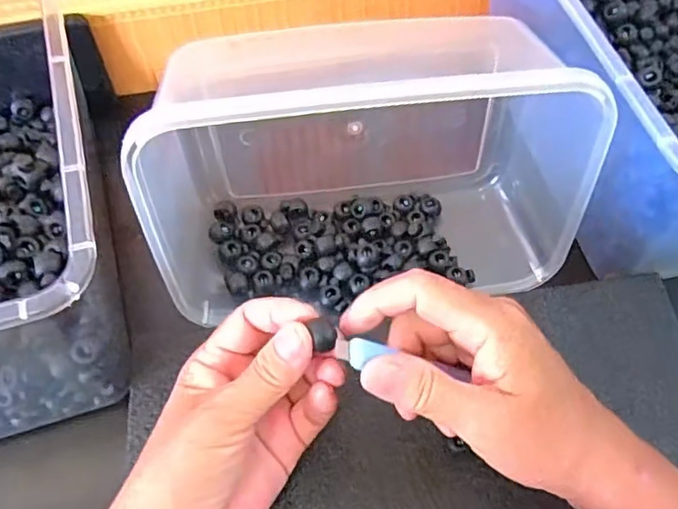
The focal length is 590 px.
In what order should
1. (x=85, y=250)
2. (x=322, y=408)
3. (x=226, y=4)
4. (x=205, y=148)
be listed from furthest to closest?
(x=226, y=4), (x=205, y=148), (x=322, y=408), (x=85, y=250)

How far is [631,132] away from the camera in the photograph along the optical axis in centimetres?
31.0

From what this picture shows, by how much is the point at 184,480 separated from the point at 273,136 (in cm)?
21.6

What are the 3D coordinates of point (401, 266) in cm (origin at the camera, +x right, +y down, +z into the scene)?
(4.1, 0.8, 38.8)

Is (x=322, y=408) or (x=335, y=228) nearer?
(x=322, y=408)

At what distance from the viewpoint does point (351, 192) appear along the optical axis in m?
0.42

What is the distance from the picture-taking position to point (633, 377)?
351 millimetres

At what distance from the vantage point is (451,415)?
0.24 meters

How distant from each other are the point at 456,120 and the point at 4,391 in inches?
11.96

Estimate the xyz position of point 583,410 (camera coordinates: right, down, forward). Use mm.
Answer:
(105, 67, 248)

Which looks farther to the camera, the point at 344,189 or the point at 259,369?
the point at 344,189

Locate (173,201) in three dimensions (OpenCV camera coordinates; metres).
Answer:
(-0.093, -0.030, 0.341)

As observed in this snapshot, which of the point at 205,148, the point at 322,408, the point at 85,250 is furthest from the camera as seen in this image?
the point at 205,148

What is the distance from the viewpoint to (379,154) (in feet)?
1.32

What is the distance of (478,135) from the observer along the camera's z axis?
0.40 m

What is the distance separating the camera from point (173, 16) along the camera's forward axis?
1.525ft

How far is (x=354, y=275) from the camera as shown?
1.270 feet

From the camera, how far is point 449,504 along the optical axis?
310 millimetres

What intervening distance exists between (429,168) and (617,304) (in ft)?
0.50

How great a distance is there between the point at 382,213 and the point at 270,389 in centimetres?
18.9

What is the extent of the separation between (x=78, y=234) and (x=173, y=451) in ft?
0.33

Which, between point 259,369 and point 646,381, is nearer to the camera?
point 259,369

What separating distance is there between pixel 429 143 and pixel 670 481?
0.25m
